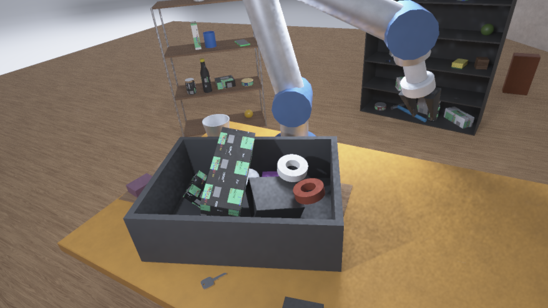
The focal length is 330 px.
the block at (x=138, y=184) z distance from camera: 86.0 cm
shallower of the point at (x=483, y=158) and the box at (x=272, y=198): the box at (x=272, y=198)
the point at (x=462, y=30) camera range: 211.7 cm
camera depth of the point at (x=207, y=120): 105.0 cm
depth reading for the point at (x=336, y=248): 59.0 cm
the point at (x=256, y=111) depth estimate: 268.4 cm
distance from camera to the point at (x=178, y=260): 66.3 cm
